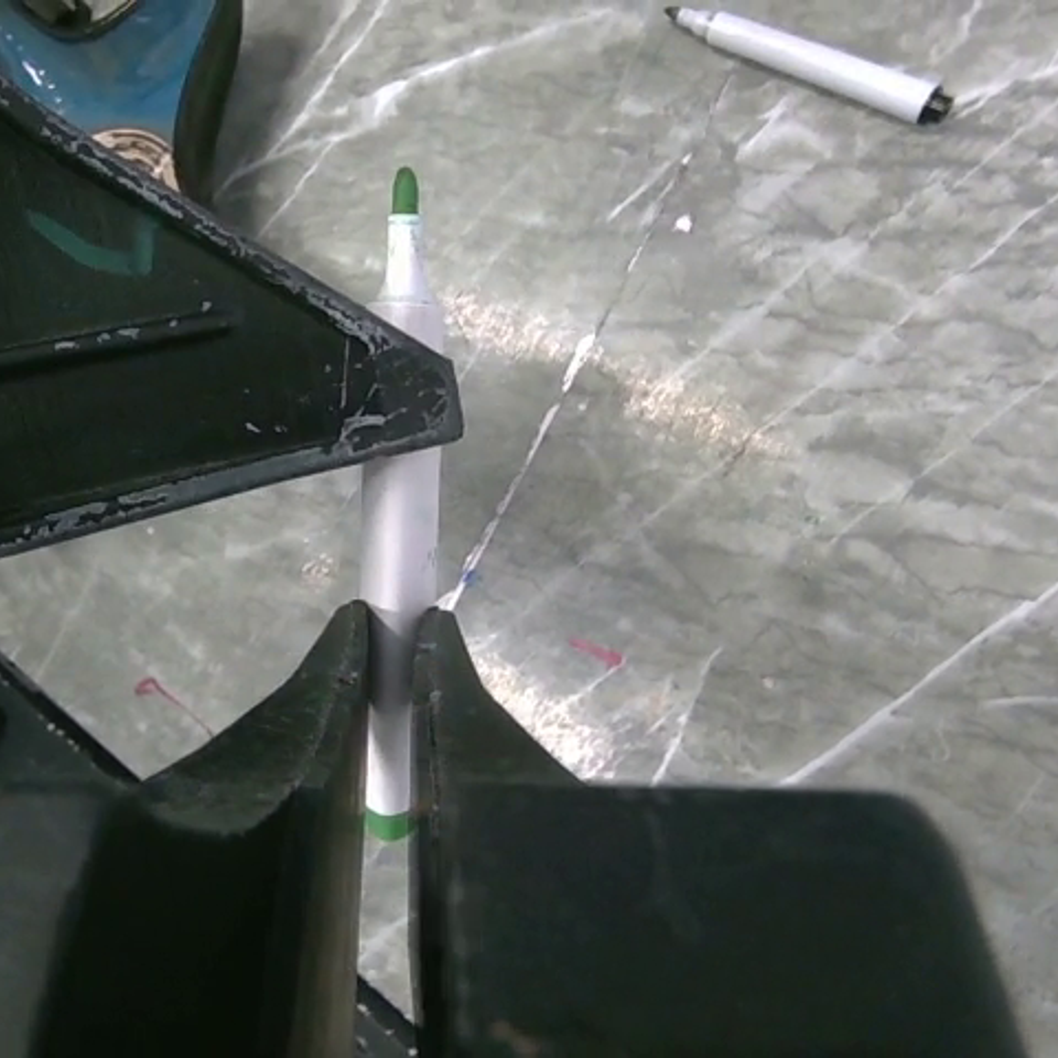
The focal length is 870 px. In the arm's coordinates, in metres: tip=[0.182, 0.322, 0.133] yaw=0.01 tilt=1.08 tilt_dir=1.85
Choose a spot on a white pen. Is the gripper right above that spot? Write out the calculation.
White pen: pixel (898, 93)
Going straight down, the gripper lands at: (395, 631)
Error right in the picture ≈ 0.089 m
Error up in the picture ≈ 0.145 m
Picture right, in the arm's axes = (cos(yaw), sin(yaw)) = (cos(0.01), sin(0.01)) = (1.000, 0.010)
Picture up, in the arm's axes = (-sin(yaw), cos(yaw)) = (-0.010, 1.000)
Move = error right · picture right + error up · picture up = 0.089 · (1.000, 0.010) + 0.145 · (-0.010, 1.000) = (0.088, 0.146) m
Goal = tip + move = (0.182, 0.322) + (0.088, 0.146) = (0.270, 0.468) m
Distance to move = √(0.088² + 0.146²) = 0.170 m
Lined up (within 0.02 m)? 0.170 ≥ 0.02, so no
